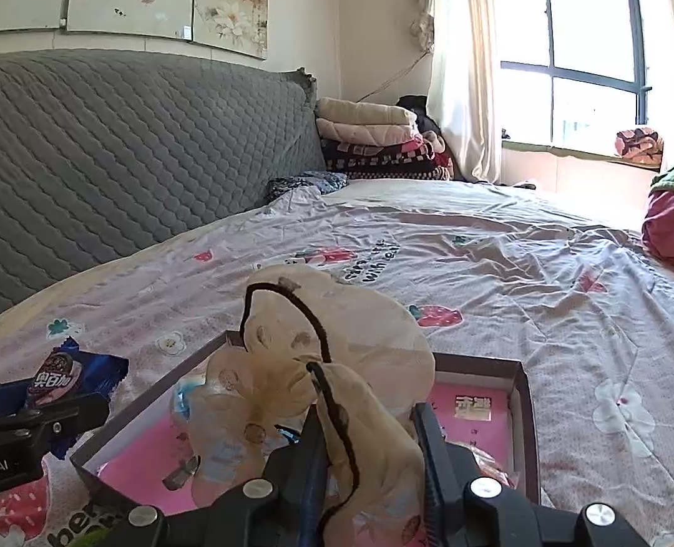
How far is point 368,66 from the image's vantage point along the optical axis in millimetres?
2604

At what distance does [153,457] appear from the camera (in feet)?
0.827

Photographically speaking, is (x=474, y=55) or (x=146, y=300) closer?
(x=146, y=300)

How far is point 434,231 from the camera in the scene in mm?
774

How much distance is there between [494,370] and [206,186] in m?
1.072

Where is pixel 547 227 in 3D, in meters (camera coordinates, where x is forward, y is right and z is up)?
(0.783, 0.479, 0.117)

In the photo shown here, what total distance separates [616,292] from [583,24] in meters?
3.517

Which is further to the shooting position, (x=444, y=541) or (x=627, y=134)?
(x=627, y=134)

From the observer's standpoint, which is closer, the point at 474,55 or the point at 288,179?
the point at 288,179

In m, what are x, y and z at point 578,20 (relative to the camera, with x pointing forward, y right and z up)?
(2.405, 2.075, 2.408)

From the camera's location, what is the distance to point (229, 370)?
12.0 centimetres

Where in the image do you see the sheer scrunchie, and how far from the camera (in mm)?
[380, 421], 87 mm

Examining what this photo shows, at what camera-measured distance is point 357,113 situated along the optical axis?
6.173 ft

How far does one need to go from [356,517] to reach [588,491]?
0.220 m

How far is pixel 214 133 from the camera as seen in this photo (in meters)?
1.189

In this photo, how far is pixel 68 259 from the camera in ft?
2.301

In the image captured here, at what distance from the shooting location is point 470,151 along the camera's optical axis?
2.425 meters

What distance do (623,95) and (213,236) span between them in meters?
3.618
